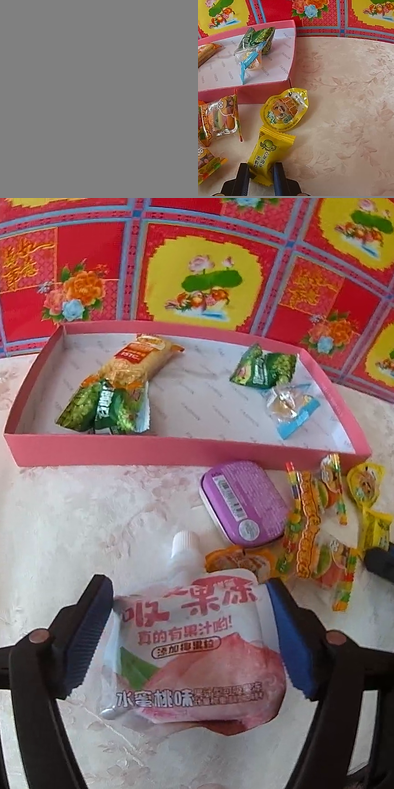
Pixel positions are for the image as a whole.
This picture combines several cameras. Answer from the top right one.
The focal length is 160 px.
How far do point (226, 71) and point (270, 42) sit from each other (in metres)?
0.08

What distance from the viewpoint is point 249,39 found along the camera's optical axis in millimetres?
236

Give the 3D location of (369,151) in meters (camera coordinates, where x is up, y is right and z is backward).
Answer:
(-0.044, 0.070, -0.127)

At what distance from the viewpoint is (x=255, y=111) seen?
16.7cm

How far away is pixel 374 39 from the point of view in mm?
275

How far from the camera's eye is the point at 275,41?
0.27 meters

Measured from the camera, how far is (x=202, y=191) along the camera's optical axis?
0.350 ft

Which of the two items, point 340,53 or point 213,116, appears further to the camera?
point 340,53

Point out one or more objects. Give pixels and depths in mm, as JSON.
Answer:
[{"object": "round yellow packet", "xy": [285, 108], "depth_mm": 143}, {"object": "yellow candy packet", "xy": [266, 154], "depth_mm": 109}, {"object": "pale floral cloth", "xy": [364, 122], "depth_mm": 149}]

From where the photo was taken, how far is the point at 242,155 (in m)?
0.13

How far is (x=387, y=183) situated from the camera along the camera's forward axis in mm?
105

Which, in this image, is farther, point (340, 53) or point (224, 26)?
point (224, 26)

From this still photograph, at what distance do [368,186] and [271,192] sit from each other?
8.1cm

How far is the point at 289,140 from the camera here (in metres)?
0.11

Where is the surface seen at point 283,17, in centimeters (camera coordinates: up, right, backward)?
(14.9, -1.6, -26.2)

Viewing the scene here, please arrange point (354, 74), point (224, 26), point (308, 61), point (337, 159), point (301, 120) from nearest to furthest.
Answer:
point (337, 159)
point (301, 120)
point (354, 74)
point (308, 61)
point (224, 26)

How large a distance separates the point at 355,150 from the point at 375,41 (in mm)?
228

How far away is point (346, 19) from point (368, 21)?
43 mm
